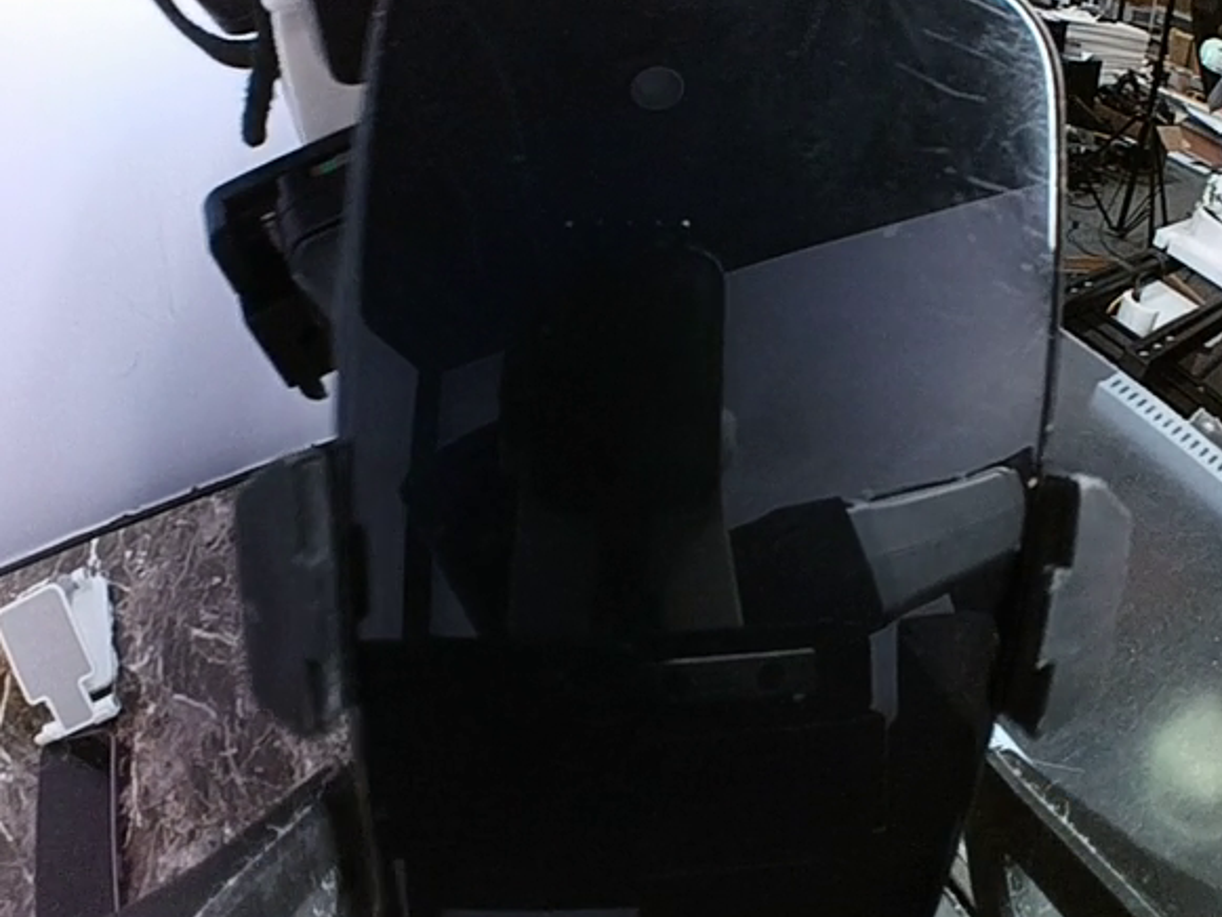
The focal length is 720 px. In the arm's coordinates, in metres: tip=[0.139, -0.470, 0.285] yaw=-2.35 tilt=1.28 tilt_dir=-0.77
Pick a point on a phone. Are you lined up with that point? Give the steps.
Phone: at (695, 339)
Spot straight below the gripper: (673, 808)
Error right in the image ≈ 0.004 m
Error up in the image ≈ 0.021 m
Image right, in the arm's axes = (cos(yaw), sin(yaw)) = (cos(-2.35), sin(-2.35)) = (-0.703, -0.711)
Image up, in the arm's axes = (-sin(yaw), cos(yaw)) = (0.711, -0.703)
Move = error right × image right + error up × image up = 0.004 × (-0.703, -0.711) + 0.021 × (0.711, -0.703) = (0.012, -0.018) m
Target = tip + move = (0.139, -0.470) + (0.012, -0.018) = (0.151, -0.488) m
Length of the move = √(0.012² + (-0.018)²) = 0.022 m
Lined up (within 0.02 m)? 0.022 ≥ 0.02, so no
